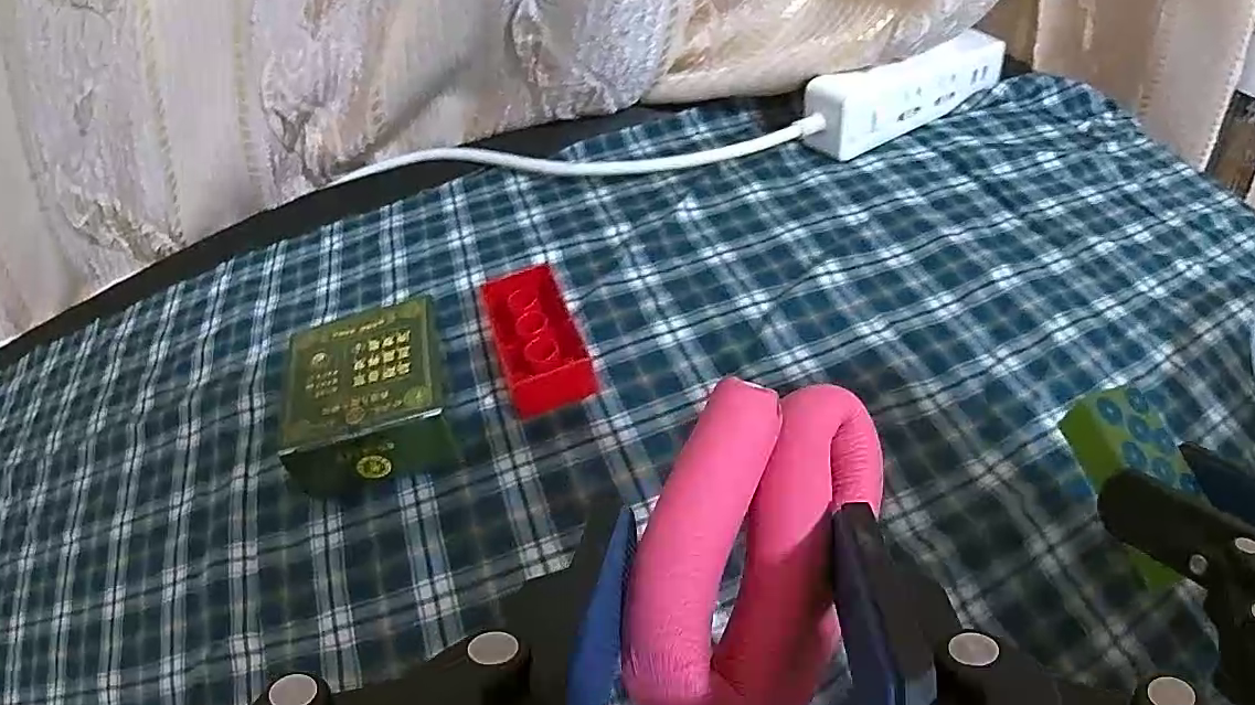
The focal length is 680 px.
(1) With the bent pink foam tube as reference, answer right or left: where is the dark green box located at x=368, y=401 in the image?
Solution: left
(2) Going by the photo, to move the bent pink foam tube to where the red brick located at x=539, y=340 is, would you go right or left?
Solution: left
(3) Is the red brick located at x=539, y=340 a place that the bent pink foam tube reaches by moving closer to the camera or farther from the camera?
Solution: farther
